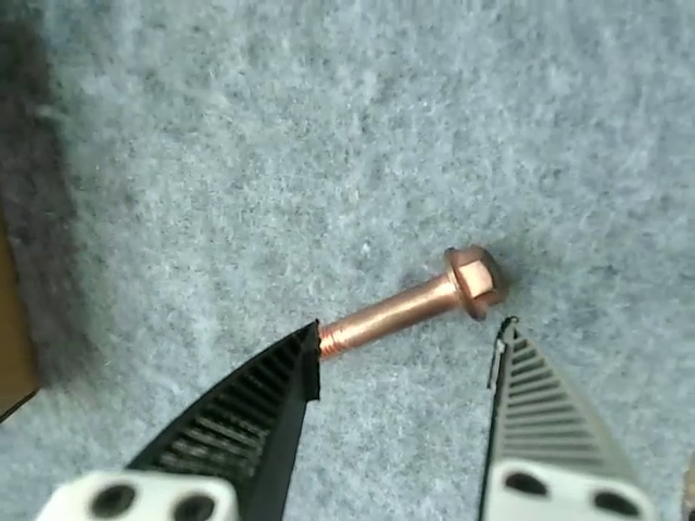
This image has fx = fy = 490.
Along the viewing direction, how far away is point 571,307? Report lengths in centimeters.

13.2 cm.

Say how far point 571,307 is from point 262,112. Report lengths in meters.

0.098 m.

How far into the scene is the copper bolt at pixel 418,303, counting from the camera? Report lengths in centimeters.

13.6 cm.

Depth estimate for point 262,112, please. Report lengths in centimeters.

13.0 cm.

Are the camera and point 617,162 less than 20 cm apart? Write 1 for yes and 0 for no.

1

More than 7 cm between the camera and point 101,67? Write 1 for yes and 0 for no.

1

